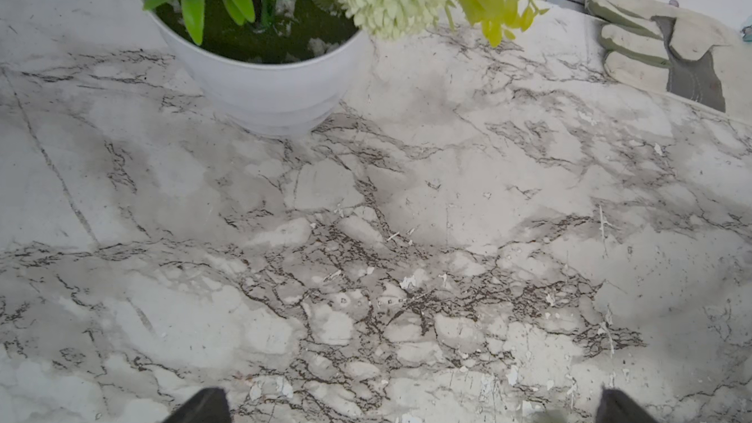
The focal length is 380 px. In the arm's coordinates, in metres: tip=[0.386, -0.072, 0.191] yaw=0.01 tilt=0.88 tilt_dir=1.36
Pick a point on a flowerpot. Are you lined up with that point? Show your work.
Flowerpot: at (275, 100)
Where the gripper would land if lowered straight down: (338, 372)
Error right in the picture ~ -0.052 m
Error up in the picture ~ 0.135 m
Picture right, in the arm's axes = (cos(yaw), sin(yaw)) = (cos(0.01), sin(0.01)) = (1.000, 0.010)
Picture up, in the arm's axes = (-sin(yaw), cos(yaw)) = (-0.010, 1.000)
Move = error right * picture right + error up * picture up = -0.052 * (1.000, 0.010) + 0.135 * (-0.010, 1.000) = (-0.053, 0.134) m
New position = tip + move = (0.386, -0.072) + (-0.053, 0.134) = (0.333, 0.062) m
Length of the move = sqrt((-0.053)**2 + 0.134**2) = 0.144 m
Lined up (within 0.02 m)? 0.144 >= 0.02, so no
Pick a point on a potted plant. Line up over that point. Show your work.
Potted plant: at (253, 37)
Where the gripper would land if lowered straight down: (338, 372)
Error right in the picture ~ -0.068 m
Error up in the picture ~ 0.173 m
Picture right, in the arm's axes = (cos(yaw), sin(yaw)) = (cos(0.01), sin(0.01)) = (1.000, 0.010)
Picture up, in the arm's axes = (-sin(yaw), cos(yaw)) = (-0.010, 1.000)
Move = error right * picture right + error up * picture up = -0.068 * (1.000, 0.010) + 0.173 * (-0.010, 1.000) = (-0.070, 0.172) m
New position = tip + move = (0.386, -0.072) + (-0.070, 0.172) = (0.316, 0.100) m
Length of the move = sqrt((-0.070)**2 + 0.172**2) = 0.186 m
Lined up already (within 0.02 m)? 0.186 >= 0.02, so no
